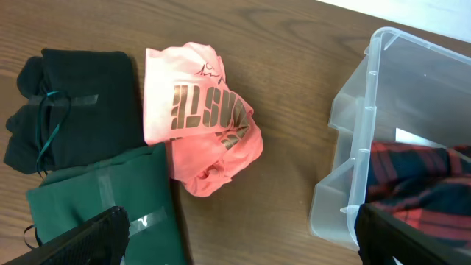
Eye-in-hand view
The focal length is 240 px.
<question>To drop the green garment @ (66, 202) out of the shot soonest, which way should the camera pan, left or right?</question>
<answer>right</answer>
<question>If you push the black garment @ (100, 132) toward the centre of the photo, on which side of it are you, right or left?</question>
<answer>left</answer>
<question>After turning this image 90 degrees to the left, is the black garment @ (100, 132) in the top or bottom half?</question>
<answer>bottom</answer>
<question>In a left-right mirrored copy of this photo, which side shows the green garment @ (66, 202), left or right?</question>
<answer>right</answer>
